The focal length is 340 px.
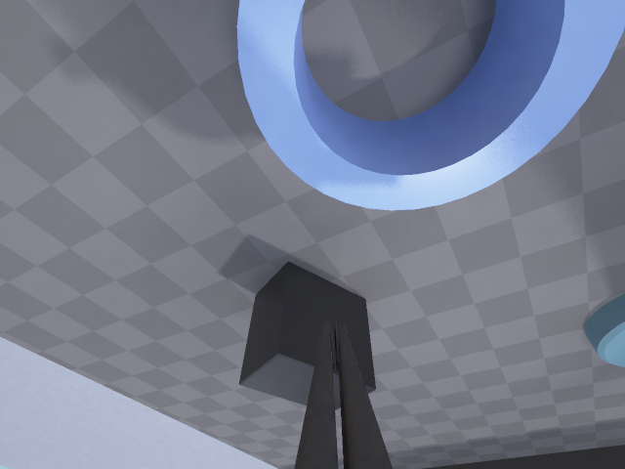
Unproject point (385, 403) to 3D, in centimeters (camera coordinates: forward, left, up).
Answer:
(37.6, -8.1, -18.7)

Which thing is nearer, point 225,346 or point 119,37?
point 119,37

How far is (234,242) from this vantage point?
21.8 cm

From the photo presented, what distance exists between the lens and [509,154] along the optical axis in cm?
11.9

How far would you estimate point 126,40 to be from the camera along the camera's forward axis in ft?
0.46

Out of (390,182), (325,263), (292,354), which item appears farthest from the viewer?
(325,263)

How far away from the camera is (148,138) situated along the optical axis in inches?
6.72

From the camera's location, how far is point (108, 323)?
284mm

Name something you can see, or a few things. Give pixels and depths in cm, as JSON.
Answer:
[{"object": "box", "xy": [298, 331], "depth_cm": 19.4}]

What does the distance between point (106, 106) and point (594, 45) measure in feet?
0.62

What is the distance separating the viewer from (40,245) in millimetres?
224

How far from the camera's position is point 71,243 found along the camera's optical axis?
222mm

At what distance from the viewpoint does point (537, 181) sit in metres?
0.18

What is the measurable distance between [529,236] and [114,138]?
0.24 m

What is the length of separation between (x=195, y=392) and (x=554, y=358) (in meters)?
0.35

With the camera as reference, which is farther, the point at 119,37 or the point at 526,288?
the point at 526,288

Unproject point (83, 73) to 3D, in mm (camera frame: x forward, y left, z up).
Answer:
(151, 102, 71)

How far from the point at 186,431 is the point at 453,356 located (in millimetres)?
2730
